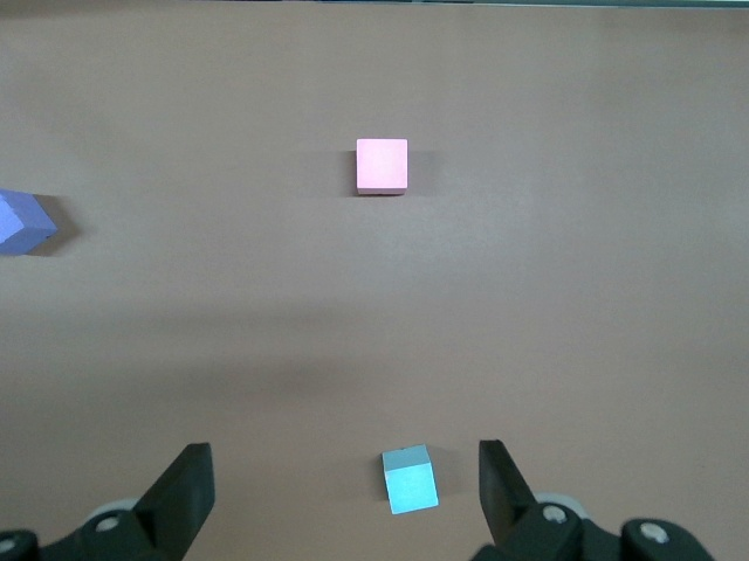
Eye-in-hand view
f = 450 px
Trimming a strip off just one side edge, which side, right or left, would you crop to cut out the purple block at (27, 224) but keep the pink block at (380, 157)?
left

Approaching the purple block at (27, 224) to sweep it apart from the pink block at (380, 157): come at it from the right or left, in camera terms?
right

